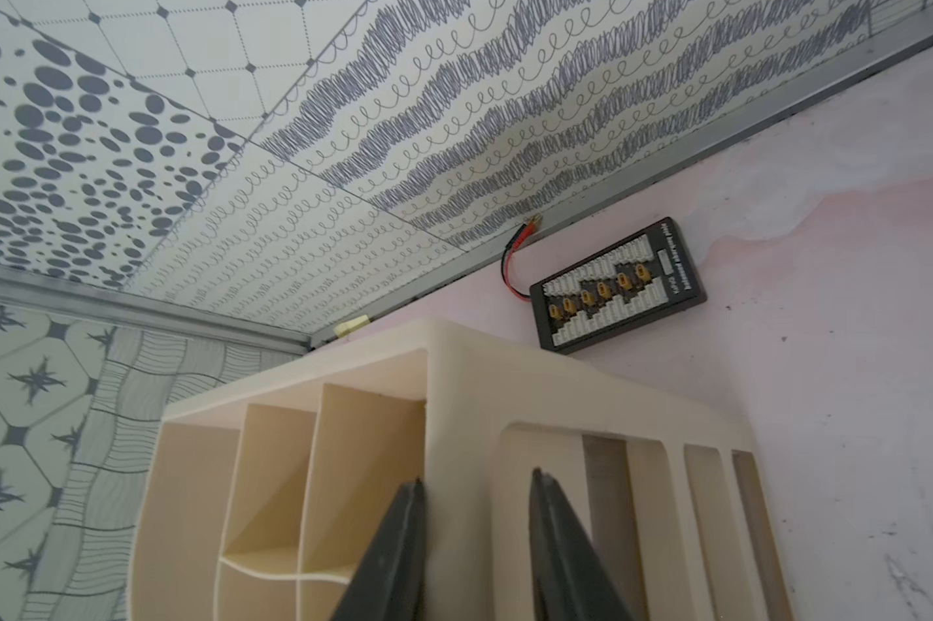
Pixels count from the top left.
| the black connector board at pixel x=619, y=285 depth value | 15 inches |
| the black connector board at pixel x=619, y=285 horizontal offset from tool tip | right: 5 inches |
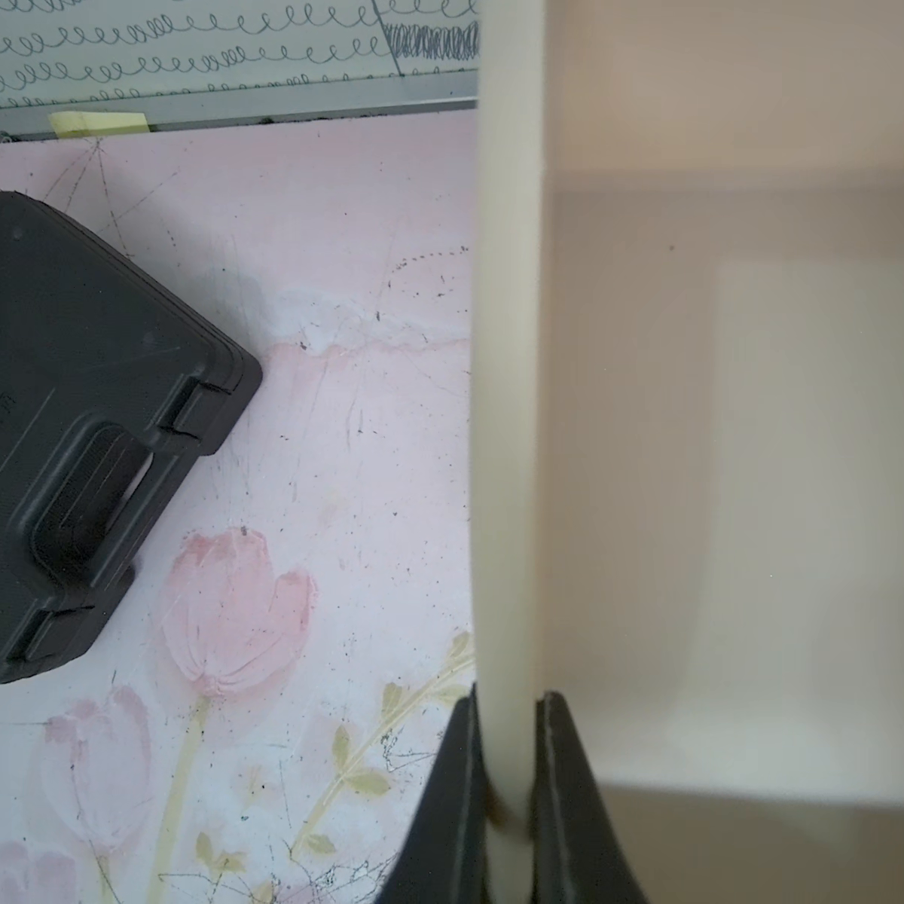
| the flat black case at pixel x=28, y=439 depth value | 12 inches |
| the flat black case at pixel x=28, y=439 horizontal offset from tool tip | left: 11 inches |
